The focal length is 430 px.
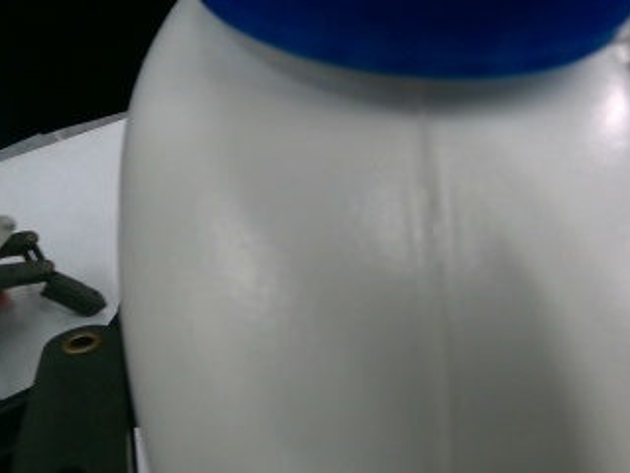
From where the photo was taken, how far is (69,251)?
1.112 feet

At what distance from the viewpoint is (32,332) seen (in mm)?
292

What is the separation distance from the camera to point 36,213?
36.1 cm

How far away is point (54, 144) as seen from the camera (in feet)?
1.374

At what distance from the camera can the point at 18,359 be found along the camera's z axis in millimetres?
279

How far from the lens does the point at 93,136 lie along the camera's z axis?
0.431m

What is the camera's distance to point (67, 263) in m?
0.331

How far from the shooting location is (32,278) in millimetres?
267

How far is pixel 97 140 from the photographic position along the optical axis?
0.427 meters
